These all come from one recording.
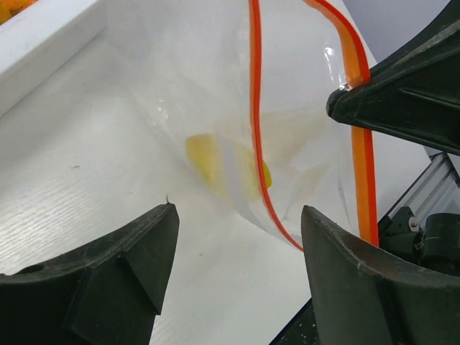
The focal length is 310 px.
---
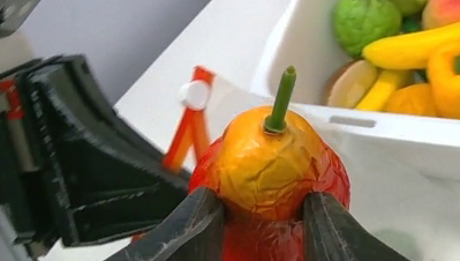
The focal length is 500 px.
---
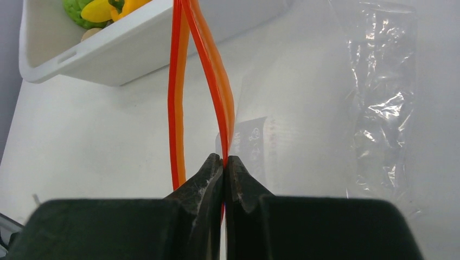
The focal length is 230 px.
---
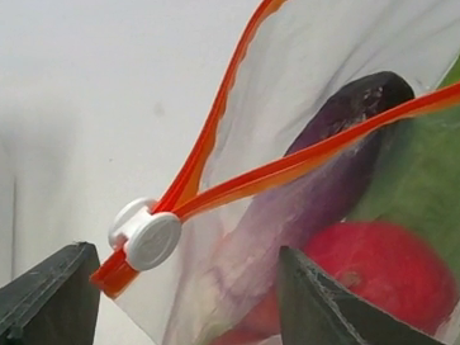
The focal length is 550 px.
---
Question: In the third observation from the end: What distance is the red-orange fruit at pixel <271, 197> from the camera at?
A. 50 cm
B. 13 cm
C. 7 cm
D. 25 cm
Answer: B. 13 cm

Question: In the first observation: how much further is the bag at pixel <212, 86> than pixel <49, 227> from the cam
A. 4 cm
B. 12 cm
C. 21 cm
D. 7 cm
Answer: B. 12 cm

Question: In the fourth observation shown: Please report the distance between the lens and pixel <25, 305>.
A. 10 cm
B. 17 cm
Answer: A. 10 cm

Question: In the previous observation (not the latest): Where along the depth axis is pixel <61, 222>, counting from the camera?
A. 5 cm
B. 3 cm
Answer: B. 3 cm

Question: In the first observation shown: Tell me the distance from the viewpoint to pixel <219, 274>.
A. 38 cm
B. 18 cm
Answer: A. 38 cm

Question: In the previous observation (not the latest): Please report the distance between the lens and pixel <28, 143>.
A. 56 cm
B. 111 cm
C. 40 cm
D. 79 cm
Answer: A. 56 cm

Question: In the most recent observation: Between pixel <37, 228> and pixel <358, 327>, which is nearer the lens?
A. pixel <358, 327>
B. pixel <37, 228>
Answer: A. pixel <358, 327>

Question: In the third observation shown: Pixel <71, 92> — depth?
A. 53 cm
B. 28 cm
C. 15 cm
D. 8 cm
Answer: A. 53 cm

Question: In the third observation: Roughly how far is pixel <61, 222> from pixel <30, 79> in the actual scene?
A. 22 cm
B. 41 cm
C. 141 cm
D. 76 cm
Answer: B. 41 cm

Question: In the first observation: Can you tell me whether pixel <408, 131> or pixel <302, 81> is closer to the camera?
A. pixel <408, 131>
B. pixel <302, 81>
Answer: A. pixel <408, 131>

